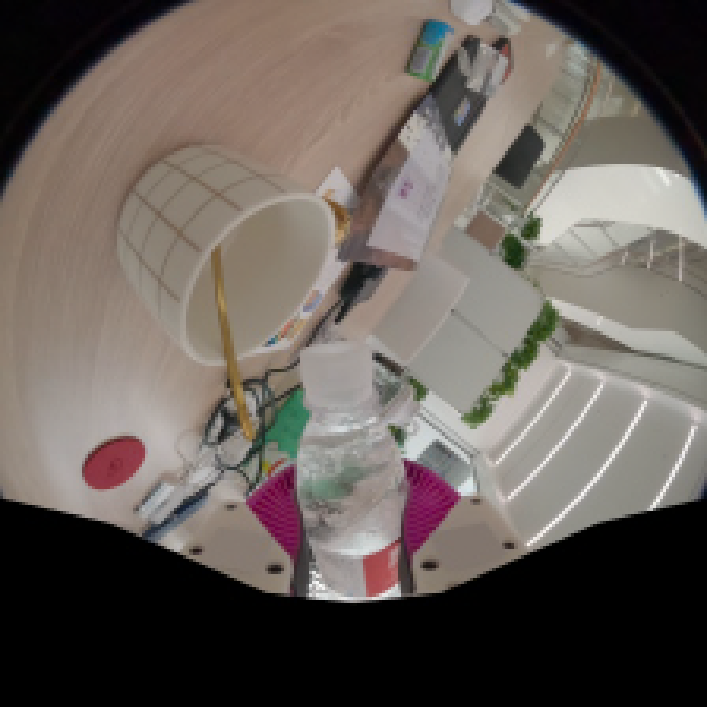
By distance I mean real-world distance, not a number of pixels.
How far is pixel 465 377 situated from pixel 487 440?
15.225 feet

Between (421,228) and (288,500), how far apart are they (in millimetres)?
367

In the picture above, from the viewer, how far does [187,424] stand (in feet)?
0.89

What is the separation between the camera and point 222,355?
12.0cm

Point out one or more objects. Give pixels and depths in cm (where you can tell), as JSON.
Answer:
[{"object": "straw", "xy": [225, 314]}, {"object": "clear water bottle", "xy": [342, 475]}, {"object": "white cup", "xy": [247, 238], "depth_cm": 14.6}]

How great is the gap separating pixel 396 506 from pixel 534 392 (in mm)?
7194

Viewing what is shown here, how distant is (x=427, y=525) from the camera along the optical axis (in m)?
0.08

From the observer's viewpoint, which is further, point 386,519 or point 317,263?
point 317,263

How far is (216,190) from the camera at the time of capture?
0.08 meters

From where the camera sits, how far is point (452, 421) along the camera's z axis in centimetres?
621.2

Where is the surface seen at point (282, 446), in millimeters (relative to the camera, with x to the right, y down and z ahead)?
(-148, 192, 525)

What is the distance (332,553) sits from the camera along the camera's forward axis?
101 millimetres

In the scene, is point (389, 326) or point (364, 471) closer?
point (364, 471)

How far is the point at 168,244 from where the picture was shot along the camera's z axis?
0.08 metres

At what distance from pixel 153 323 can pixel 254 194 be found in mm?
132

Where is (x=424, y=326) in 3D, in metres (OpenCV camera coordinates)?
(0.221, -0.081, 0.862)

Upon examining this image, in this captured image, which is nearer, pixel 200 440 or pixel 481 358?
pixel 200 440

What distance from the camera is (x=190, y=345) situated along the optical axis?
96 mm
